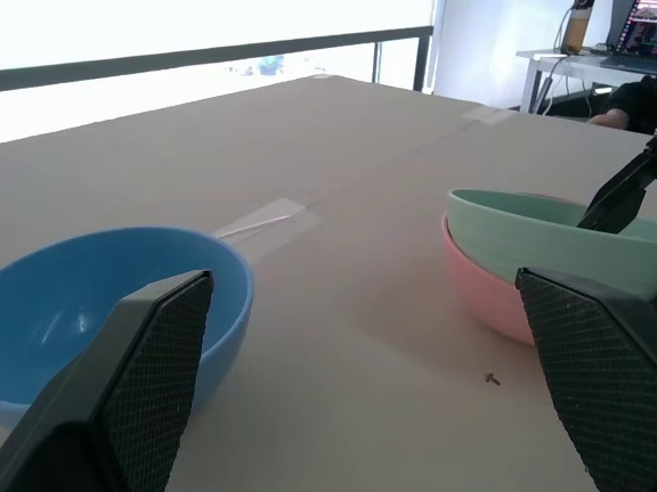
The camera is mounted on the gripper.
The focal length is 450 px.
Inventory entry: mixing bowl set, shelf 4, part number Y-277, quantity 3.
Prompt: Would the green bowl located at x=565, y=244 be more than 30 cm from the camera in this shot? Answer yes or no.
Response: no

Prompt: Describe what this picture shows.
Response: A robot gripper's dark, textured fingers are over a table with a blue bowl on the left and a green bowl stacked in a pink one on the right, with a laptop on a white desk in the background.

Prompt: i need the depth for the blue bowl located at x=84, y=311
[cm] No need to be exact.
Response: 26

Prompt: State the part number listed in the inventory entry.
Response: The part number is Y-277.

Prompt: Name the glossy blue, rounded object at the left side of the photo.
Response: It is a blue bowl.

